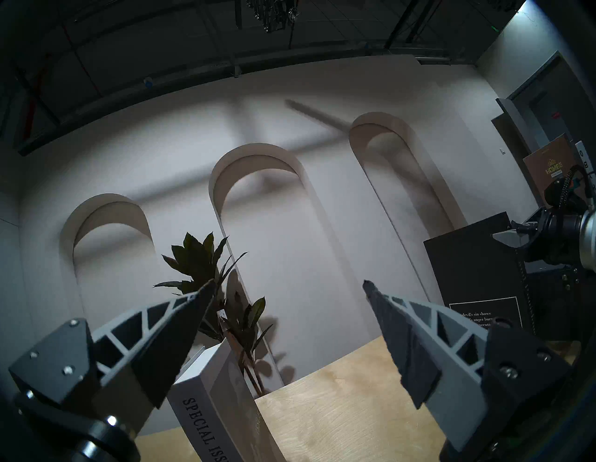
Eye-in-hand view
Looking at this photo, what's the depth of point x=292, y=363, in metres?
Roughly 1.652 metres.
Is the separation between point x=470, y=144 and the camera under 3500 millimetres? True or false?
True
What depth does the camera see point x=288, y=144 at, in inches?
Looks like 75.3 inches.
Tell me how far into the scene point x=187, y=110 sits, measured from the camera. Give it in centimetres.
About 187.3 centimetres from the camera.
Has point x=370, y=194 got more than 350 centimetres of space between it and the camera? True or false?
False
